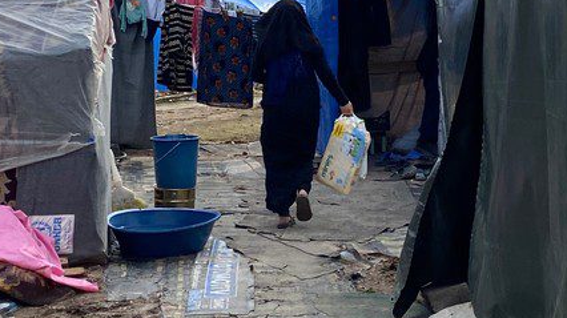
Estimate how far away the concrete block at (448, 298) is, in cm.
534.2
